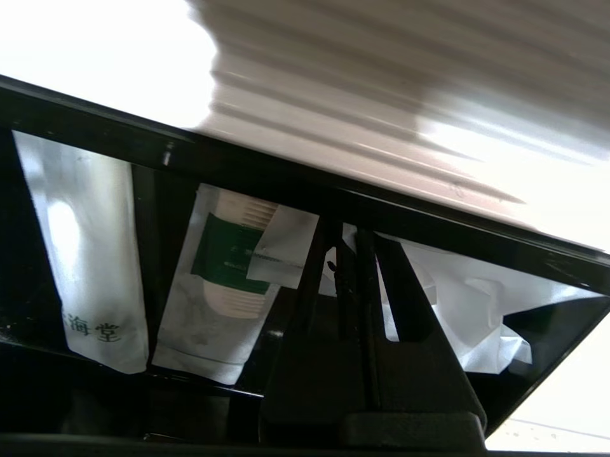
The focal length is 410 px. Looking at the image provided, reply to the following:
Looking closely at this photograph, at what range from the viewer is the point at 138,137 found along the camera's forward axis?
0.07m

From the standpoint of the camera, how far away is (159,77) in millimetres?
71

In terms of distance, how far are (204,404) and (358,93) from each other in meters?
0.17

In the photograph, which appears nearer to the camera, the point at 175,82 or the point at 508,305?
the point at 175,82

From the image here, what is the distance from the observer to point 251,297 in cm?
15.6

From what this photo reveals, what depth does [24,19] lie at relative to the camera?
6.7cm

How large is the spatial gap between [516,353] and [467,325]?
0.02 meters

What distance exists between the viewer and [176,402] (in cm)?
18.6

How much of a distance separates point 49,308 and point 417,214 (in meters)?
0.16

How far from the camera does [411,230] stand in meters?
0.08

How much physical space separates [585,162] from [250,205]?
9.2 cm

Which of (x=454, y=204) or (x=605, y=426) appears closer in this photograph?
(x=454, y=204)

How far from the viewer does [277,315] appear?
0.538 feet

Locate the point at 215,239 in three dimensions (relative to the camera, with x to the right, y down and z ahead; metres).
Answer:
(-0.030, 0.004, 0.142)

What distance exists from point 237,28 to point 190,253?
0.10 m

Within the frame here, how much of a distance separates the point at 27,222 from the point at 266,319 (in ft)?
0.31

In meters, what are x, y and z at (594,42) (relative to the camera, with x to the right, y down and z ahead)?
(0.049, -0.031, 0.067)

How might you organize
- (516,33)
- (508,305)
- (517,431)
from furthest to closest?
1. (517,431)
2. (508,305)
3. (516,33)

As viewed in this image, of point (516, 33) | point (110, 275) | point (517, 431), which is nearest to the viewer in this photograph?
point (516, 33)

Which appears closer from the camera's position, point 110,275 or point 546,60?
point 546,60

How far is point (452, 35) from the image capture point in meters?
0.07

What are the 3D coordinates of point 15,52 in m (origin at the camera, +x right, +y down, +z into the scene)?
(-0.048, -0.029, 0.069)

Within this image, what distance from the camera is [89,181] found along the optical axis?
4.93 inches
